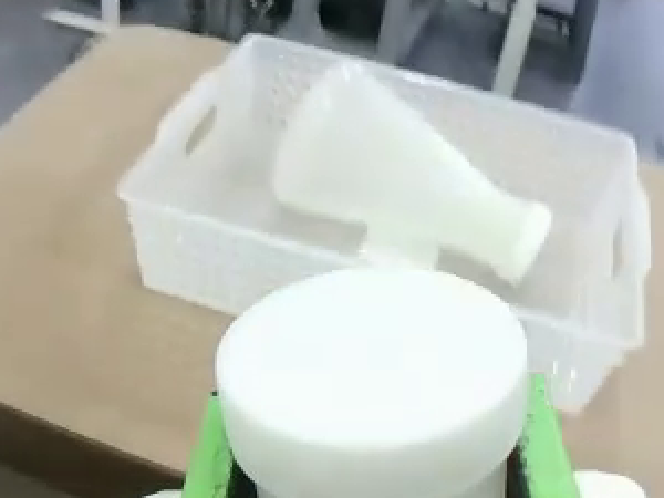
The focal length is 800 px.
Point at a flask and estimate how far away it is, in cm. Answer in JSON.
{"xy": [401, 195], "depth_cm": 48.5}
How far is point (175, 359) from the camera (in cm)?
42.7
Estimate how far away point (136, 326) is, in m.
0.44
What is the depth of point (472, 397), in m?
0.12
